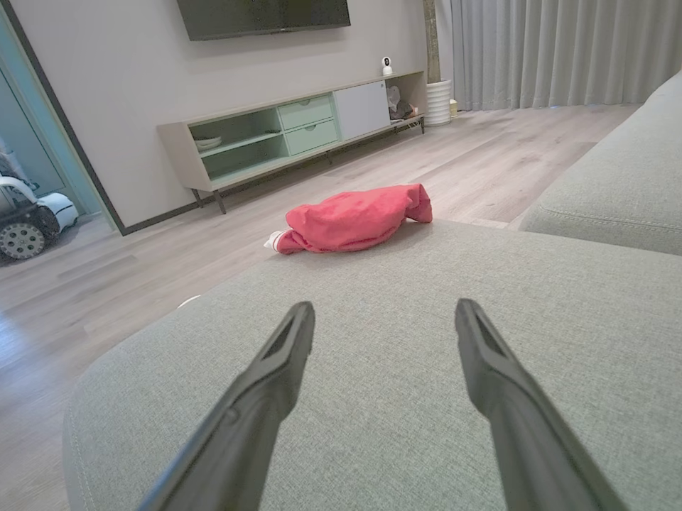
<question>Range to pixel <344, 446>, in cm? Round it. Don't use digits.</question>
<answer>Twenty-one centimetres.</answer>
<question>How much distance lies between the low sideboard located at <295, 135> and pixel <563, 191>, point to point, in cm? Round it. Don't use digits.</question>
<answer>Two hundred one centimetres.</answer>
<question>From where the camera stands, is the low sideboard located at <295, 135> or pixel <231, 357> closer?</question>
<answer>Pixel <231, 357>.</answer>
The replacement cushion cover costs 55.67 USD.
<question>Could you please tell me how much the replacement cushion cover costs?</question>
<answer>55.67 USD</answer>
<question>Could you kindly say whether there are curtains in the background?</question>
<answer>Yes, there are grey curtains in the background.</answer>
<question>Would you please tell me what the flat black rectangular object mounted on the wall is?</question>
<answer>A television</answer>
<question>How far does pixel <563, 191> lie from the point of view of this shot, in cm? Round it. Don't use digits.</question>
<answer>Fifty-five centimetres.</answer>
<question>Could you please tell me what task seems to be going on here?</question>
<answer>Picking up clothing from a sofa</answer>
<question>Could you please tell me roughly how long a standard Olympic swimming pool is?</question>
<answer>50 metres</answer>
